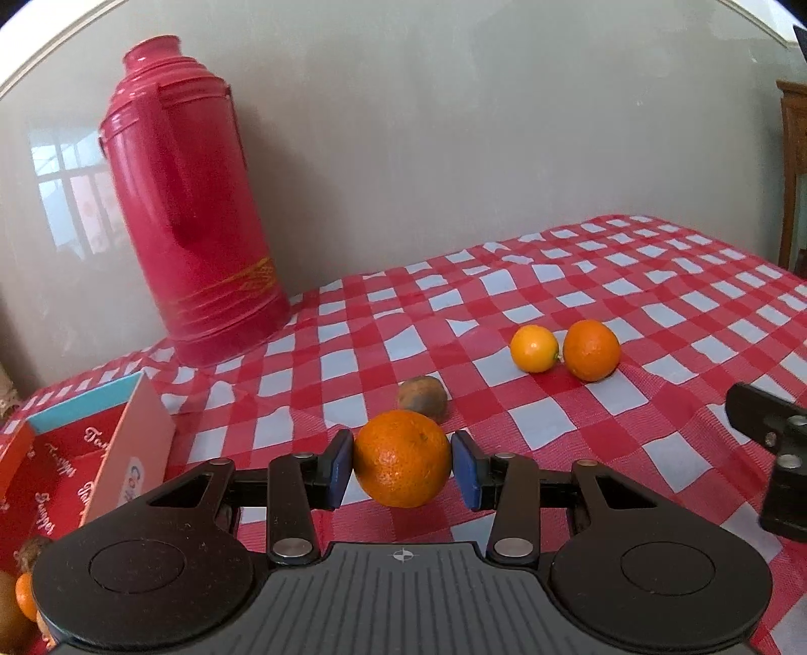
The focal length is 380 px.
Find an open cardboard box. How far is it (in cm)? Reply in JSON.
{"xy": [134, 454], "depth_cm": 18.6}
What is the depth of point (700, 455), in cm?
14.7
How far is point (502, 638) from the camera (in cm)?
4.0
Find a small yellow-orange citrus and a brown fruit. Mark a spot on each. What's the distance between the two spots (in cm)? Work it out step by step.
Small yellow-orange citrus: at (533, 348), depth ≈ 22.9 cm
Brown fruit: at (422, 397), depth ≈ 20.9 cm
Offset in the image plane ≈ 7.7 cm
Depth offset = 22.9 - 20.9 = 2.0 cm
Straight-line distance = √(offset in the image plane² + depth offset²) = √(7.7² + 2.0²) = 8.0 cm
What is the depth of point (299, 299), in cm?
44.5
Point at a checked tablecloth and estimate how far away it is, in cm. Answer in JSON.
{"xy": [580, 302], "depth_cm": 30.6}
